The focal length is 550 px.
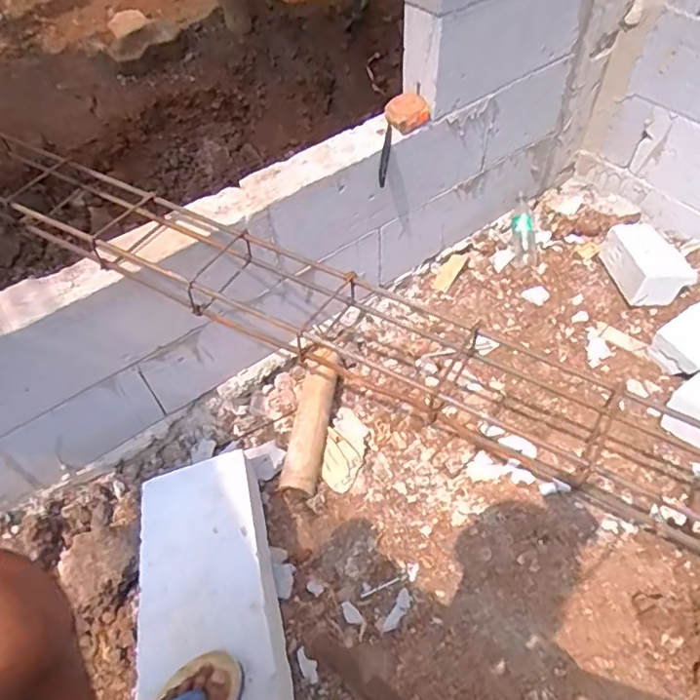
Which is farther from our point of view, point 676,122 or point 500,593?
point 676,122

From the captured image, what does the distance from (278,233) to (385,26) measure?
3.133 ft

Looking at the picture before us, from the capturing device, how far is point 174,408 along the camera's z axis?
3.932 feet

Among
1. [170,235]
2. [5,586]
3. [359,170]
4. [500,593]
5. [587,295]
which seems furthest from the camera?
[587,295]

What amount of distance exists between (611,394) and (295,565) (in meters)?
0.759

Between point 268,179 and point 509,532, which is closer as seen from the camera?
point 509,532

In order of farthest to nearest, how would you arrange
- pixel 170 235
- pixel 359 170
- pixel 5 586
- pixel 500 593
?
pixel 359 170 → pixel 170 235 → pixel 500 593 → pixel 5 586

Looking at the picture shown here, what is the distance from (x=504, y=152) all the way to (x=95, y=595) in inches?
52.04

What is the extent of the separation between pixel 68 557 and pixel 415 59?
1.138 m

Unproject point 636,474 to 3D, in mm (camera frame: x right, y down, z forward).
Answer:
(546, 237, 1043)

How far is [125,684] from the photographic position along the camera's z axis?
0.879m

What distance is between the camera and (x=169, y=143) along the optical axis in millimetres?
1509

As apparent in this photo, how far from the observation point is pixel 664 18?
4.214 feet

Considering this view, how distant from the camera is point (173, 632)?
0.814 metres

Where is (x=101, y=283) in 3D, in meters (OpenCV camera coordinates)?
(-0.402, -0.108, 0.886)

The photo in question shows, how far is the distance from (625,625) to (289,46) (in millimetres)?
1598

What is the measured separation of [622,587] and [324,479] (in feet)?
1.843

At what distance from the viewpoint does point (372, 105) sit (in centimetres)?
165.2

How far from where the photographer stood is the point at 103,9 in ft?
5.805

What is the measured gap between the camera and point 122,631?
36.49 inches

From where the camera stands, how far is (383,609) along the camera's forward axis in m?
0.891

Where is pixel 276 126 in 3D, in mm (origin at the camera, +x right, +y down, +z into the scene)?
(-209, -634, 1548)

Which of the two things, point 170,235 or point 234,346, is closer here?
point 170,235
